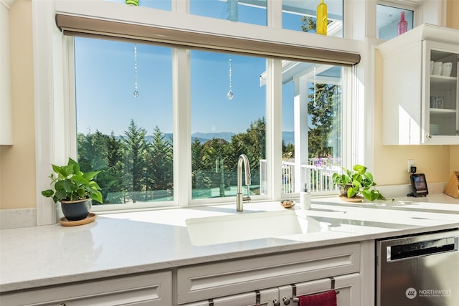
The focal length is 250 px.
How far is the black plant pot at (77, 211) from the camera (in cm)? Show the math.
Edge pixels: (59, 202), (91, 202)
True span: about 17.5 cm
Span in the image = 91 - 59 = 32 px
Distance from the camera = focal length * true span / span in the image = 250 * 17.5 / 32 = 136.7 cm
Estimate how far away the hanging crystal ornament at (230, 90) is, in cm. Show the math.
Edge pixels: (230, 57), (230, 99)
True span: about 32.0 cm
Span in the image = 99 - 57 = 42 px
Distance from the camera = focal length * true span / span in the image = 250 * 32.0 / 42 = 190.5 cm
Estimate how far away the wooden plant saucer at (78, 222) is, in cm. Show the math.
Edge pixels: (58, 222), (97, 216)
True span: about 21.8 cm
Span in the image = sqrt((97 - 58)^2 + (222 - 216)^2) = 39 px
Distance from the camera = focal length * true span / span in the image = 250 * 21.8 / 39 = 139.7 cm
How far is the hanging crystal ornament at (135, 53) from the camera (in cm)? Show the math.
Edge pixels: (136, 44), (136, 97)
True span: about 36.5 cm
Span in the image = 97 - 44 = 53 px
Distance from the camera = focal length * true span / span in the image = 250 * 36.5 / 53 = 172.2 cm
